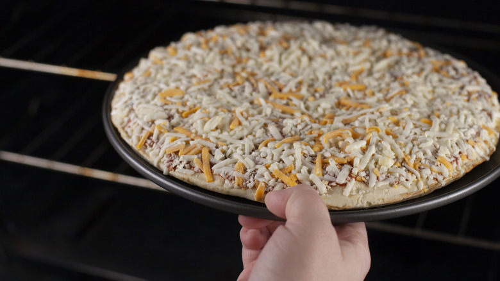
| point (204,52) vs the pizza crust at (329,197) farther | point (204,52) |
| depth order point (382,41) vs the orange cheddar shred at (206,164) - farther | point (382,41) |
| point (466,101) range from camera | 24.3in |
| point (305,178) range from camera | 20.7in |
